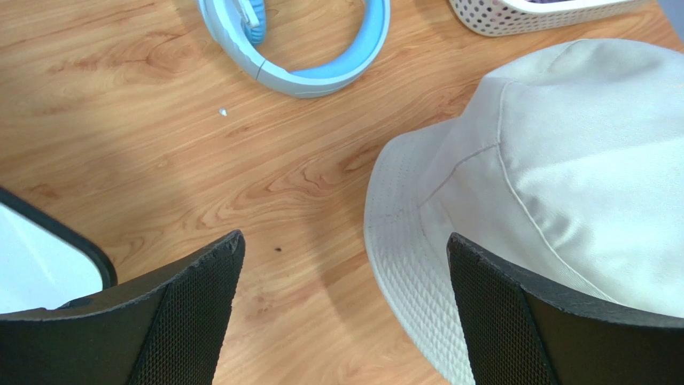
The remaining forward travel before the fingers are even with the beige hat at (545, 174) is 2.7 cm.
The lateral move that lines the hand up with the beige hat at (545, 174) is 9.0 cm to the right.
